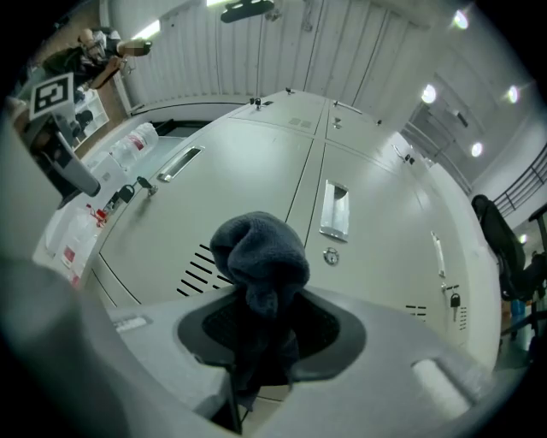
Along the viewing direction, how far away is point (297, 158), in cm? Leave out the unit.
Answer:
23.8
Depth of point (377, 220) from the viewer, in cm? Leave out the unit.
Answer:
18.3
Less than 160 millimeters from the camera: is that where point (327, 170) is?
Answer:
no
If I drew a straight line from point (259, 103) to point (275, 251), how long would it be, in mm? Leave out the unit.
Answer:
538
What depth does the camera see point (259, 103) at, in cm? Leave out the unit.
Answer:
37.6
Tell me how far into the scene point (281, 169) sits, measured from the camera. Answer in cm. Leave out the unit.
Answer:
21.6
